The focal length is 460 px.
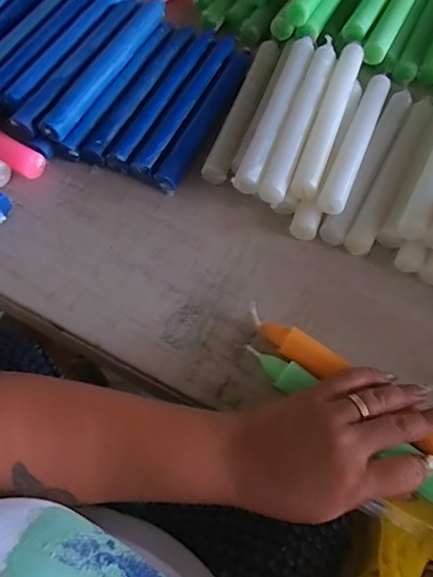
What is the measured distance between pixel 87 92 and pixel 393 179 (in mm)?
289

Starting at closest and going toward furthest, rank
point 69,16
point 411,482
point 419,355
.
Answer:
1. point 411,482
2. point 419,355
3. point 69,16

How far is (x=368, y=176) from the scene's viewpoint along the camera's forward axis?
1.320 feet

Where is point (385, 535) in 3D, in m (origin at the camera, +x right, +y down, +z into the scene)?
(0.117, 0.170, 0.316)

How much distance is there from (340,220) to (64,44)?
1.016 feet

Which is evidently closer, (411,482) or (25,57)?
(411,482)

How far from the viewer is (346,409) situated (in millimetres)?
286

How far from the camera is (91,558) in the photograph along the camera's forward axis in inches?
8.72

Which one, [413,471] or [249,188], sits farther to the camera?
[249,188]

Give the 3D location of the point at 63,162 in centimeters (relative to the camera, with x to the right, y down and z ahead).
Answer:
(-14.0, -11.6, 42.1)

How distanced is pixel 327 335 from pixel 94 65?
32.5 cm

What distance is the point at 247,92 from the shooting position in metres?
0.455

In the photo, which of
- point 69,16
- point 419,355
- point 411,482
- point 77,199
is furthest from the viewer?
point 69,16

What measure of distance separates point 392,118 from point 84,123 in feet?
0.957

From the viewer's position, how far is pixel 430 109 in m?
0.456

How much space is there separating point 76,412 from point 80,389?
0.017 metres

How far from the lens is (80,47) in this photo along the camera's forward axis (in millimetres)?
436

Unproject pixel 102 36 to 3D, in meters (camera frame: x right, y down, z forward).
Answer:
(-0.110, -0.244, 0.444)

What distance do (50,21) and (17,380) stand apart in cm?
36.5

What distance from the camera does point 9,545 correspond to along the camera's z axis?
206 mm

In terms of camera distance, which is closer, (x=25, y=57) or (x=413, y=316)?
(x=413, y=316)

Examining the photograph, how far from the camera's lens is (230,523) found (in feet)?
1.344

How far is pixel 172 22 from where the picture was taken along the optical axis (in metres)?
0.480
